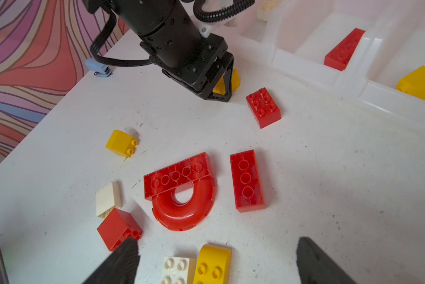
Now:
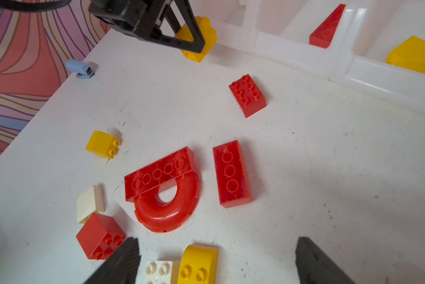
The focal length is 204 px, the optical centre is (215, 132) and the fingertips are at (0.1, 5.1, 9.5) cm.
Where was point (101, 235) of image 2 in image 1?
[121, 229]
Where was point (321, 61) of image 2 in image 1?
[335, 82]
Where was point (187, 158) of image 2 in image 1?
[204, 163]
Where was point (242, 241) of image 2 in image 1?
[254, 244]
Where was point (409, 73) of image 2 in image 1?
[418, 101]
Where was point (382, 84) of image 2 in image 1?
[392, 109]
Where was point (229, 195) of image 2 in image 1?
[244, 201]
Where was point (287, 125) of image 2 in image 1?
[300, 139]
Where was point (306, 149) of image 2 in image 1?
[317, 163]
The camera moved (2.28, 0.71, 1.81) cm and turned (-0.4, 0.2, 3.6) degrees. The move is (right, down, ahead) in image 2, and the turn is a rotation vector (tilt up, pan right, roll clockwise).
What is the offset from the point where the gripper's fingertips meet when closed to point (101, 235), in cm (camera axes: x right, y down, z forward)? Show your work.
Match in image 1: (121, 229)
Lens distortion: small
Corrected for the turn = (121, 229) rotated by (0.4, -0.2, -3.6) degrees = (127, 233)
Parallax in x = 127 - 101 = 26 px
Pixels from centre = 127 - 215 = -88 px
Depth = (focal length · move right - pixels from centre · move ahead) / parallax = (204 · 2.28 - (-88) · 1.81) / 26 = (465.12 - (-159.28)) / 26 = 624.4 / 26 = 24.0 cm
Right of the camera ≈ -13.5 cm
Down from the camera ≈ 11.2 cm
From the fingertips = (right, down, depth) - fingertips = (-13.5, 11.2, 24.0) - (0.1, 5.1, 9.5) = (-13.6, 6.1, 14.5) cm
Between the fingers? no
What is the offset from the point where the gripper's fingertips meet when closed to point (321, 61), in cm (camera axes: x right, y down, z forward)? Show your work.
Match in image 1: (335, 82)
Lens distortion: small, but non-square pixels can throw off triangulation
Depth by eye ≈ 23.0 cm
Right of the camera ≈ 11.9 cm
Down from the camera ≈ -7.4 cm
From the fingertips = (right, down, depth) - fingertips = (11.9, -7.4, 23.0) - (0.1, 5.1, 9.5) = (11.8, -12.5, 13.5) cm
Between the fingers? no
